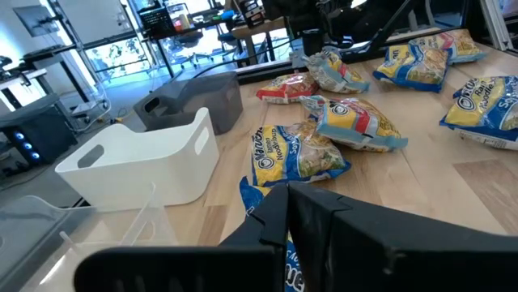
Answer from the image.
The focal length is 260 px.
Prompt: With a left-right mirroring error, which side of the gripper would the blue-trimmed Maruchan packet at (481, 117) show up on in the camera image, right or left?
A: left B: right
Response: A

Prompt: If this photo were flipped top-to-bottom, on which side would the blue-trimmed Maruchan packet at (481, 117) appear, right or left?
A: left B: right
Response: B

